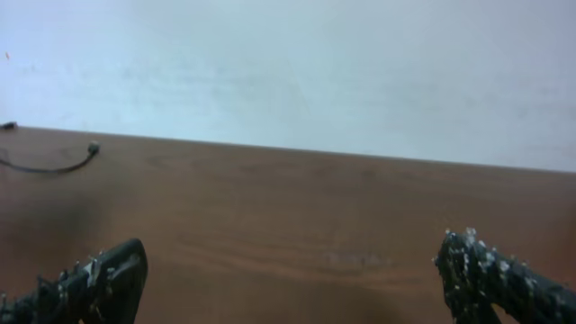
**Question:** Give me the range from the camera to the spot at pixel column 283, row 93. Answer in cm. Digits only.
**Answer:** 58.2

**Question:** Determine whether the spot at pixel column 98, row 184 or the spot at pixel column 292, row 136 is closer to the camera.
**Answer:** spot at pixel column 98, row 184

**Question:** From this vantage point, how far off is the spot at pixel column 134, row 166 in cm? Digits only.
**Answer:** 55.2

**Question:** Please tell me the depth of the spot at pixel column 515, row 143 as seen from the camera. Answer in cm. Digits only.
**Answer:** 57.3

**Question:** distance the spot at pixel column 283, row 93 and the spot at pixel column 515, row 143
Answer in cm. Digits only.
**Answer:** 47.0

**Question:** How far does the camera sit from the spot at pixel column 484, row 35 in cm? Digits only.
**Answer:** 50.1

